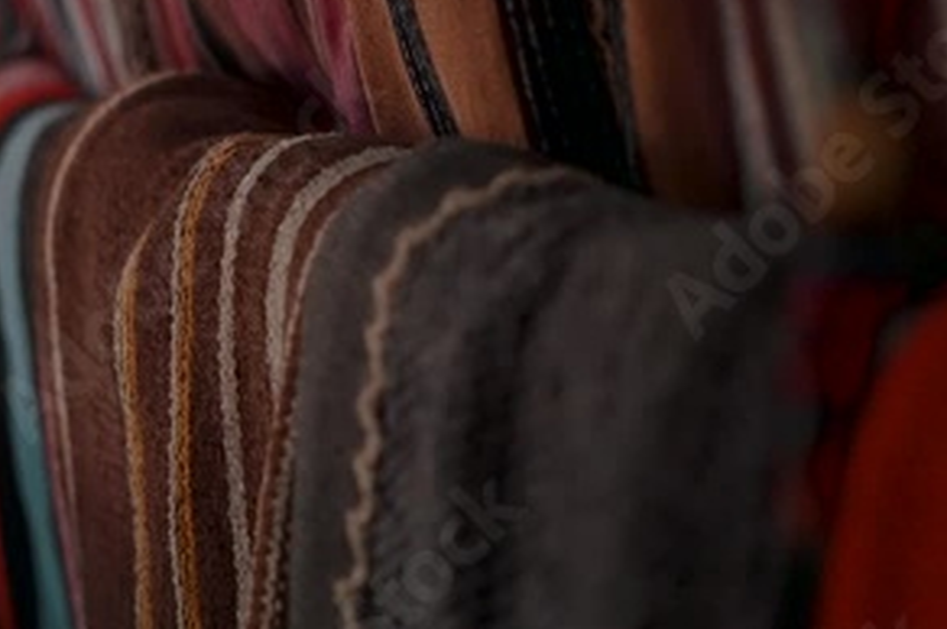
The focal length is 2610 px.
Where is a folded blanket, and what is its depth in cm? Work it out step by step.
Position in the image: (533, 410)
Edge pixels: (306, 306), (773, 533)
Size in the image = sqrt((773 - 306)**2 + (533 - 306)**2) = 519 px
Physical size ~ 27.0 cm
Depth = focal length * physical size / size in the image = 2610 * 27.0 / 519 = 135.8 cm
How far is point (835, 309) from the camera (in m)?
1.32
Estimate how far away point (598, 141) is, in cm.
145.6
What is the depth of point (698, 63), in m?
1.39
